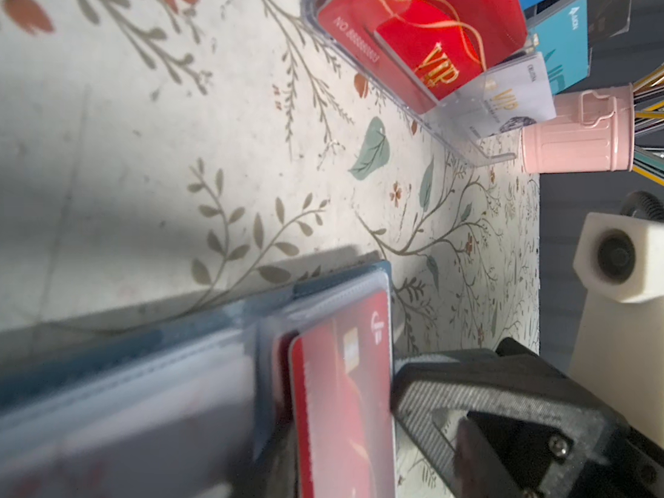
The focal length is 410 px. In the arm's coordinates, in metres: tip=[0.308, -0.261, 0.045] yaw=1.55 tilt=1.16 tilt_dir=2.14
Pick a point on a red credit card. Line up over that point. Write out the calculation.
Red credit card: at (342, 356)
Spot straight below the gripper: (305, 431)
Error right in the picture ≈ 0.019 m
Error up in the picture ≈ 0.013 m
Picture right, in the arm's axes = (cos(yaw), sin(yaw)) = (cos(1.55), sin(1.55)) = (0.021, 1.000)
Picture up, in the arm's axes = (-sin(yaw), cos(yaw)) = (-1.000, 0.021)
Move = error right × picture right + error up × picture up = 0.019 × (0.021, 1.000) + 0.013 × (-1.000, 0.021) = (-0.013, 0.019) m
Goal = tip + move = (0.308, -0.261) + (-0.013, 0.019) = (0.295, -0.242) m
Distance to move = √((-0.013)² + 0.019²) = 0.023 m
Lined up before moving (within 0.02 m)? 0.023 ≥ 0.02, so no
